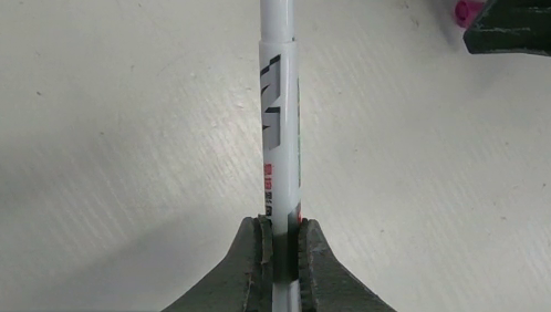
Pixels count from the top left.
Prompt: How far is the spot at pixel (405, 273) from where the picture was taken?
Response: Close to 242 mm.

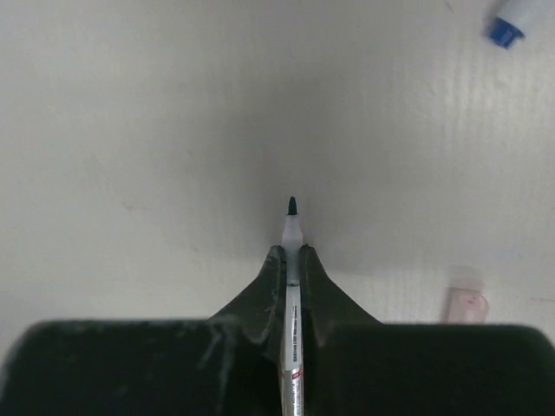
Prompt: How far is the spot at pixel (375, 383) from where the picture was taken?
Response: Close to 31 mm.

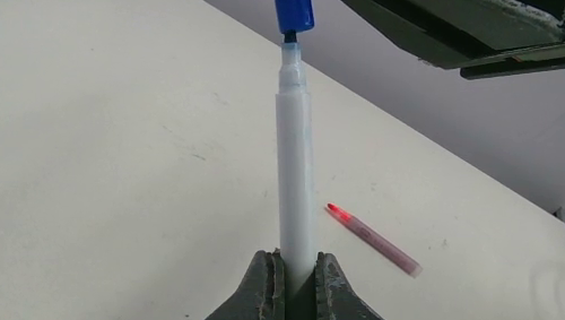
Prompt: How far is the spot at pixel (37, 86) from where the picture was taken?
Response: Close to 436 mm.

